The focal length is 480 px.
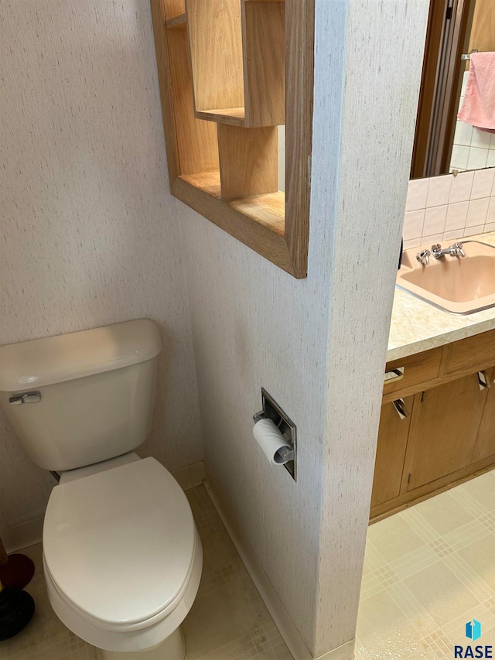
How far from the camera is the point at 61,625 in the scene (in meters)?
1.48

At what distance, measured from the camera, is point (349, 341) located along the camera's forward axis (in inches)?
33.1

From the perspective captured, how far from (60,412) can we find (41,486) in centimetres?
45

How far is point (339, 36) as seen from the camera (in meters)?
0.62

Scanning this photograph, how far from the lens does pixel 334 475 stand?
98 centimetres

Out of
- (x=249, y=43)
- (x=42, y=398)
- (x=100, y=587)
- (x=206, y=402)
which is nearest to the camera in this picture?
(x=249, y=43)

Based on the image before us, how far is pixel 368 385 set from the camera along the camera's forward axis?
0.92 meters

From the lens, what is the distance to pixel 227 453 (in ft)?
5.25

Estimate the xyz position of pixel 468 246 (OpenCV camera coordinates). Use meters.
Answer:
(0.83, -0.31, 1.80)

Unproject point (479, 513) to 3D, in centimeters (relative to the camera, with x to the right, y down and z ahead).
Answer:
(85, 67, 177)

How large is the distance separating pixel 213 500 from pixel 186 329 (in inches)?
28.1

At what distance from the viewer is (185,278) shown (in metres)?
1.57

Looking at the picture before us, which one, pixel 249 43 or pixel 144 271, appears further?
pixel 144 271

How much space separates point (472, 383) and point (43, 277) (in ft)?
4.53

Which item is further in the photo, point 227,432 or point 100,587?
point 227,432

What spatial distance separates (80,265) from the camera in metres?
1.42

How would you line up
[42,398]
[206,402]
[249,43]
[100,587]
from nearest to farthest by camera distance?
[249,43]
[100,587]
[42,398]
[206,402]

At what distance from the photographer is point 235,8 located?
3.43 ft

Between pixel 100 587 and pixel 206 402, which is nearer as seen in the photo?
pixel 100 587

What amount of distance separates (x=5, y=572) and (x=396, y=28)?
1.80 meters

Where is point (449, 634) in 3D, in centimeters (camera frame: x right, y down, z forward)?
(59, 89, 142)

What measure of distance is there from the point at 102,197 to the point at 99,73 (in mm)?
314

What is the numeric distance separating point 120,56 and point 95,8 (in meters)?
0.11
